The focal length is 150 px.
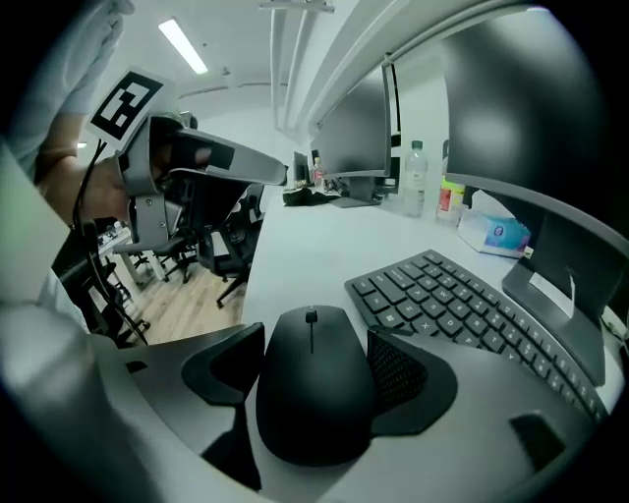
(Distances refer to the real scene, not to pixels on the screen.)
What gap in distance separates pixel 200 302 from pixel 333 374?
156.1 cm

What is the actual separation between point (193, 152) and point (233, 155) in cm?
3.4

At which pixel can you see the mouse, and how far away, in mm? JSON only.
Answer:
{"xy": [314, 378], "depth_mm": 60}

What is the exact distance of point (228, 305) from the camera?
1.111 metres

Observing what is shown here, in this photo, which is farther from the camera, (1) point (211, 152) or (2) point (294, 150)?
(2) point (294, 150)

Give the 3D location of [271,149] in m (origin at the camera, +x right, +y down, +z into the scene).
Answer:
(-0.833, -2.026, 2.493)

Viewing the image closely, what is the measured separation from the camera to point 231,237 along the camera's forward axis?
0.870 metres

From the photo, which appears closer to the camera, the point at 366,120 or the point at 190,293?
the point at 366,120

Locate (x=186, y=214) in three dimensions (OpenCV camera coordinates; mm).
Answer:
(-150, -46, 139)

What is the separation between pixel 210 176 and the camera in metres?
0.100

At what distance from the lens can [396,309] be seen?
10.8 centimetres

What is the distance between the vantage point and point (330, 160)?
0.671 m

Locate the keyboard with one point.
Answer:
(462, 306)

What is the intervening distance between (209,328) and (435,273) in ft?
4.238

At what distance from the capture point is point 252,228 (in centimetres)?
97.7

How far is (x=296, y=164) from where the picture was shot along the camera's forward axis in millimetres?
1576

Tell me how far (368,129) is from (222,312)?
1406mm

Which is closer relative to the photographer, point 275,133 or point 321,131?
point 321,131

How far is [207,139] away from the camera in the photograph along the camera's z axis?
0.083 m
